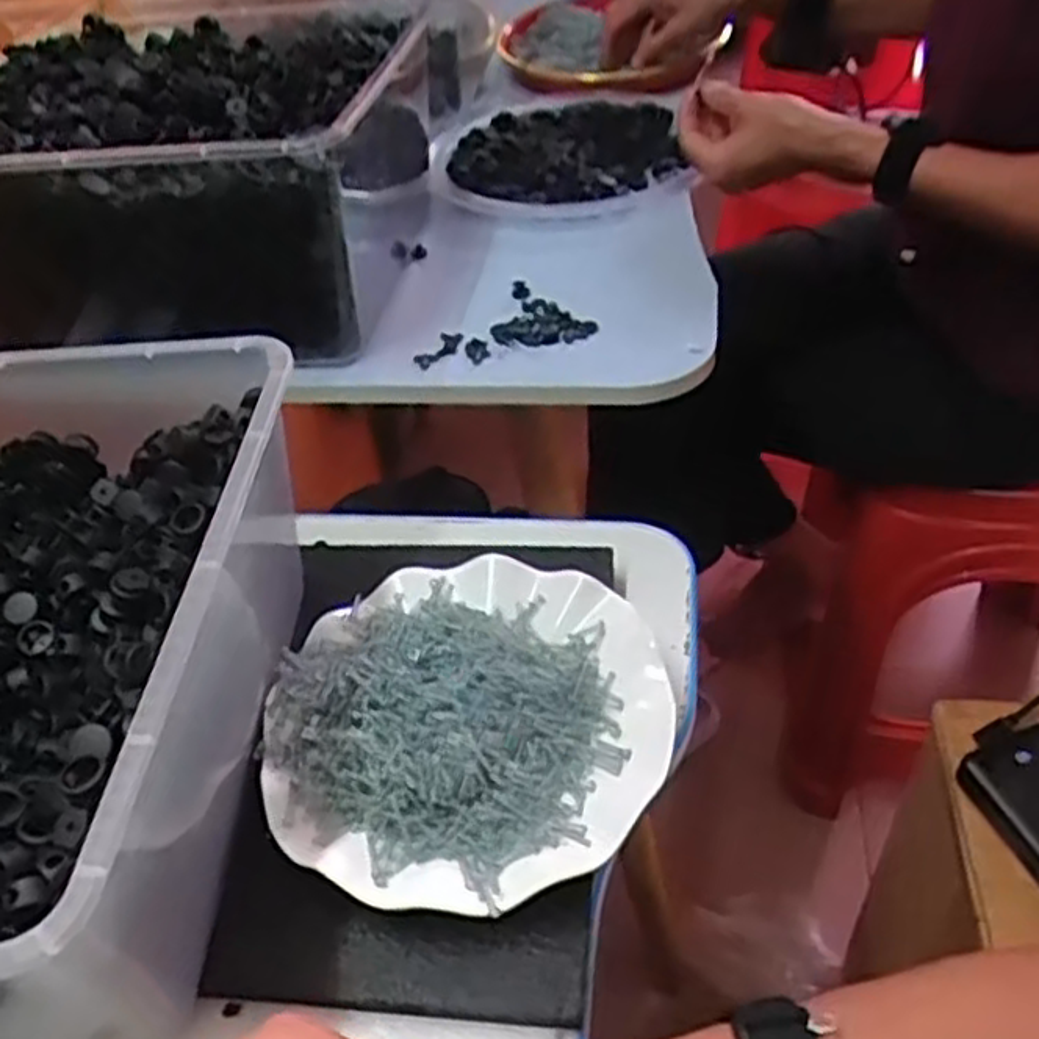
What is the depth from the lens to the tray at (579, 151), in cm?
82.0
